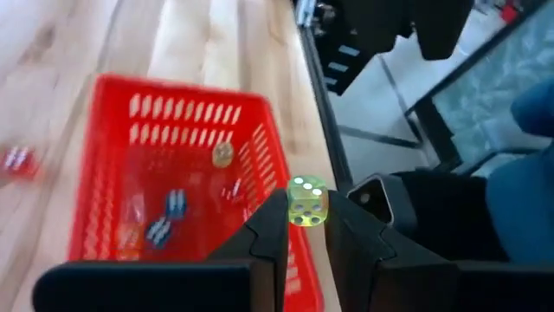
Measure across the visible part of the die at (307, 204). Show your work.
True size ≈ 1.9 cm
Endpoints: (307, 176), (307, 226)
Size in pixels = 226 − 176 = 50 px
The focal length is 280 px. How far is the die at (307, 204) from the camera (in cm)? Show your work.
Distance = focal length × true size ÷ size in pixels = 280 × 1.9 ÷ 50 = 10.6 cm
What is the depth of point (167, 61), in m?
0.278
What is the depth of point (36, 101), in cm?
20.3
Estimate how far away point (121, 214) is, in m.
0.180
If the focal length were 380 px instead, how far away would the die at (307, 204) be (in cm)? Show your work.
Distance = focal length × true size ÷ size in pixels = 380 × 1.9 ÷ 50 = 14.4 cm
